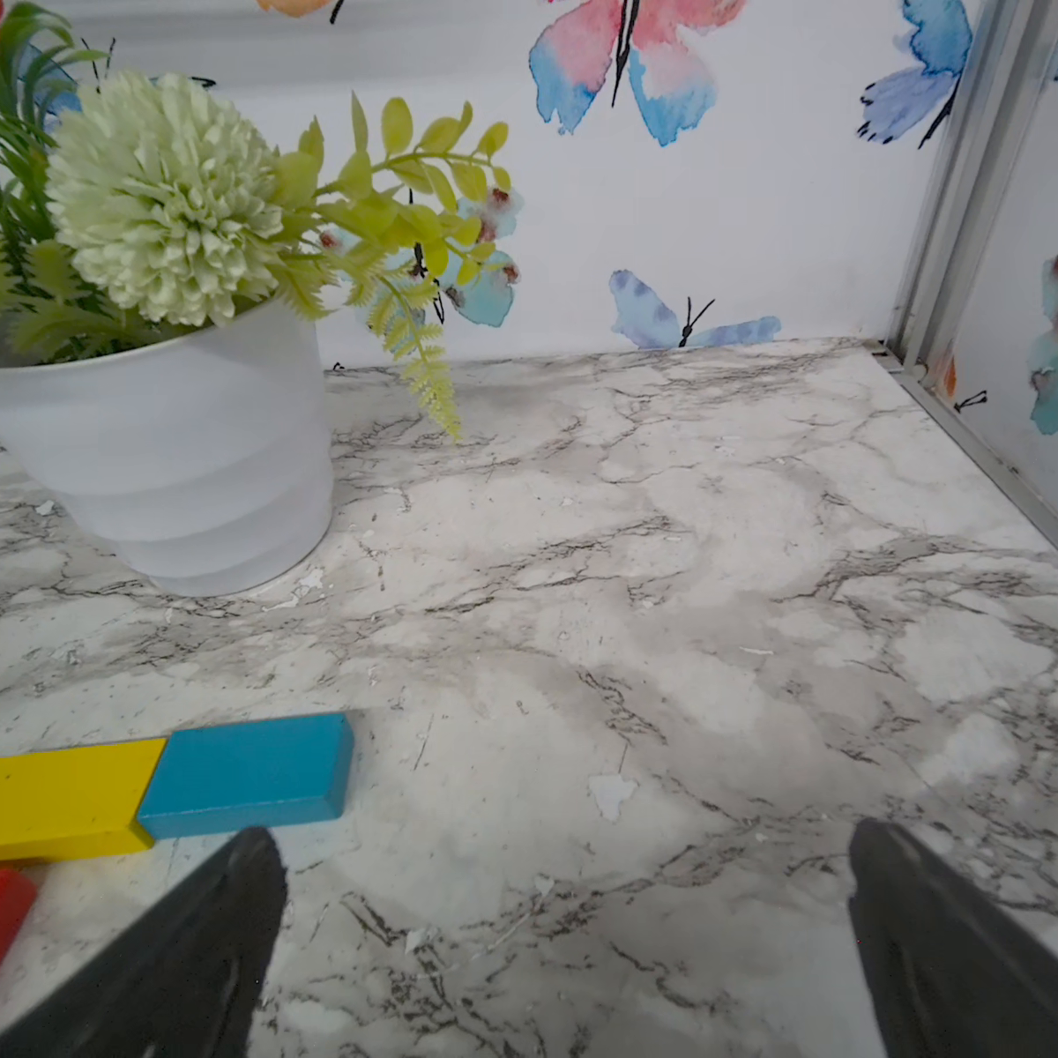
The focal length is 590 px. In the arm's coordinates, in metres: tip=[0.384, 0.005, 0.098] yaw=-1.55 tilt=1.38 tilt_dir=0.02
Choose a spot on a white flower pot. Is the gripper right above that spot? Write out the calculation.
White flower pot: pixel (161, 449)
Where the gripper would land: (567, 1043)
Offset right in the image ≈ -0.139 m
Offset up in the image ≈ 0.134 m
Image right, in the arm's axes = (cos(yaw), sin(yaw)) = (cos(-1.55), sin(-1.55)) = (0.021, -1.000)
Image up, in the arm's axes = (-sin(yaw), cos(yaw)) = (1.000, 0.021)
Move = offset right × image right + offset up × image up = -0.139 × (0.021, -1.000) + 0.134 × (1.000, 0.021) = (0.131, 0.142) m
Goal = tip + move = (0.384, 0.005) + (0.131, 0.142) = (0.515, 0.147) m
Distance to move = √(0.131² + 0.142²) = 0.193 m
Lined up (within 0.02 m)? 0.193 ≥ 0.02, so no
